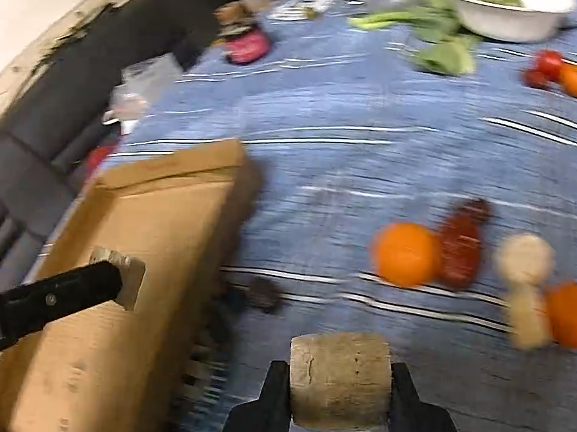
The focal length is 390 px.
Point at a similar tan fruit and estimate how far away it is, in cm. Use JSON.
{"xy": [340, 382], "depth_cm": 10.8}
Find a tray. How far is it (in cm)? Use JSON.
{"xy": [163, 242], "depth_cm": 30.5}
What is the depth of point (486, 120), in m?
0.25
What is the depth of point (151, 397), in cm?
19.5
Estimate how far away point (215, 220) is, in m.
0.25
